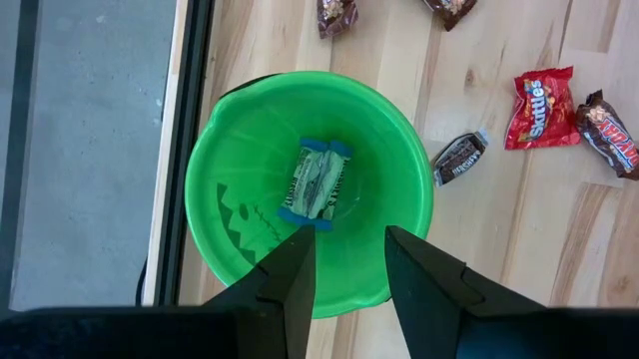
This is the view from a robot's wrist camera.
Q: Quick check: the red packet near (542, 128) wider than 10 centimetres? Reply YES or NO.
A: NO
